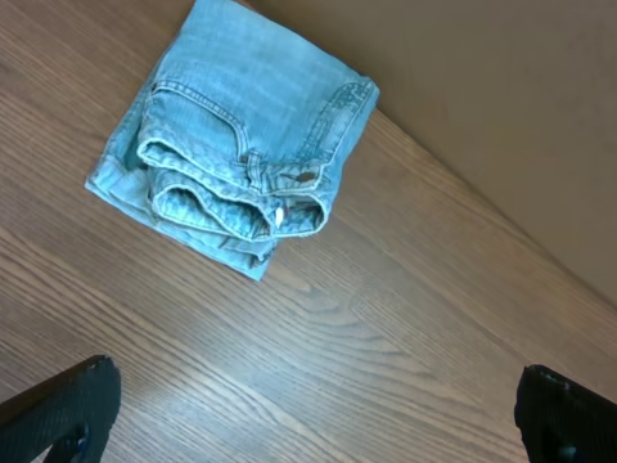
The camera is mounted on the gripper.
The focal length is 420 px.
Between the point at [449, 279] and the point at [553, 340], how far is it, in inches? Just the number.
7.4
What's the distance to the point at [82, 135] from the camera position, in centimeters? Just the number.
41.7
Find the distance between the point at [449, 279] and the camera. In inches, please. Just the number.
20.8
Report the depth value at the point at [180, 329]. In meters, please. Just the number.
0.404
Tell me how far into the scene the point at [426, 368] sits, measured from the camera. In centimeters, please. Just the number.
48.6
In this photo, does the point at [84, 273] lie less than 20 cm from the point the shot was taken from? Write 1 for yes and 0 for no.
0
